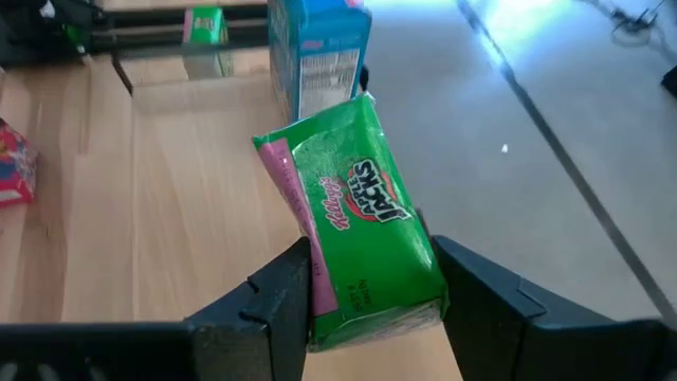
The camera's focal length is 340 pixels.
What is the depth separation between the green cereal box @ 354,249 and the surface at 641,48, the farther of the two?
Answer:
2.133 meters
How far off is the surface at 48,18 from whoever took this picture?
Answer:
0.443 meters
What's the range from the camera to the surface at 547,96?
Answer:
1.890 meters
distance from camera to the surface at 37,30?
Answer:
0.445 meters
Estimate the camera's range to the surface at 437,68.
Answer:
1.888 meters
Of the two, the surface at 41,84 and the surface at 511,43, which is closest to the camera?
Answer:
the surface at 41,84
